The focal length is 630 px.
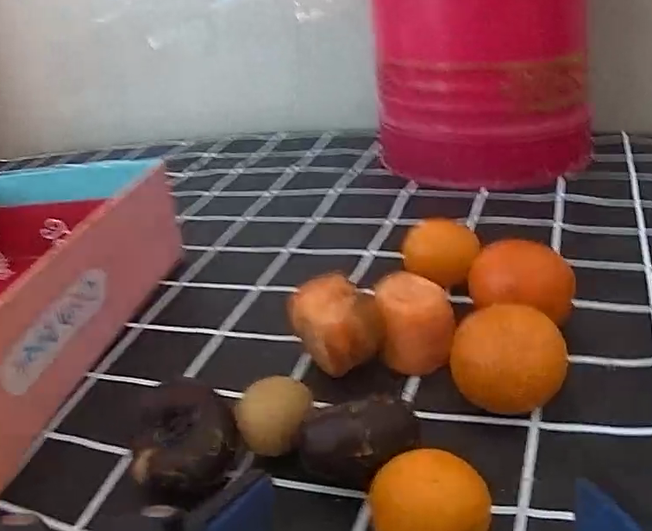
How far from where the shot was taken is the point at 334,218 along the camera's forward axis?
1.202 feet

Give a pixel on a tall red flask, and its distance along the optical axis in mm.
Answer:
[482, 3], 331 mm

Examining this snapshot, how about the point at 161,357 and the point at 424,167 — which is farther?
the point at 424,167

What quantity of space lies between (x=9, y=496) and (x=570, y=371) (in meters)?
0.21

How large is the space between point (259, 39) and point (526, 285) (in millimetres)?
396

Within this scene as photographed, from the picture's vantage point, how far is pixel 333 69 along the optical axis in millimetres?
525

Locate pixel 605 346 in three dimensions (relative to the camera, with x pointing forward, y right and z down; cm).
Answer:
(22.6, 10.5, 3.0)

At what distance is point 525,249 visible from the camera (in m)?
0.23

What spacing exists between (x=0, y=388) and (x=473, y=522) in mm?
169

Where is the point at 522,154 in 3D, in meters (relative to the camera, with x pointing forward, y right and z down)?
(0.365, 0.114, -0.067)

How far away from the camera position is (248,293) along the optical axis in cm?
30.5

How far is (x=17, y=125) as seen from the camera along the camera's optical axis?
66.7 cm

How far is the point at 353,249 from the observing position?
0.33 meters

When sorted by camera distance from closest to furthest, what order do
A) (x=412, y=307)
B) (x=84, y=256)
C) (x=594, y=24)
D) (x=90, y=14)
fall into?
(x=412, y=307)
(x=84, y=256)
(x=594, y=24)
(x=90, y=14)

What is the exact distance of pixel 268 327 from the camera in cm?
27.5

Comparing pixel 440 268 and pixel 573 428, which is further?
pixel 440 268

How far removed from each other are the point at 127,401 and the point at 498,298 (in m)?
0.15

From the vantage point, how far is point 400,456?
0.17 metres
